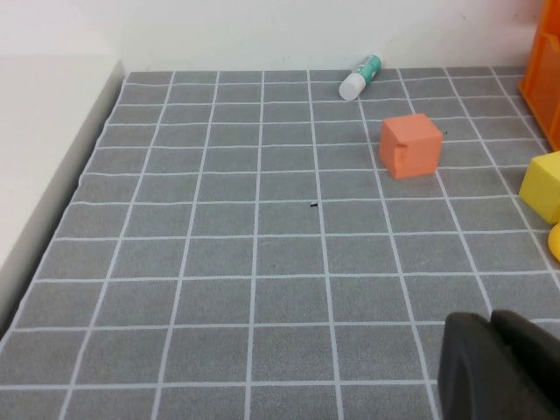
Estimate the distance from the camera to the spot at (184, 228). Approximately 0.394 metres.
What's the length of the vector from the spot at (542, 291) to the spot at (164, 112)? Approximately 0.369 metres.
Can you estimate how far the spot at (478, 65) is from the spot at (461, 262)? Approximately 0.304 metres.
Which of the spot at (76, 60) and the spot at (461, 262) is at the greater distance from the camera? The spot at (76, 60).
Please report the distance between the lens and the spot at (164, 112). Approximately 0.525 metres.
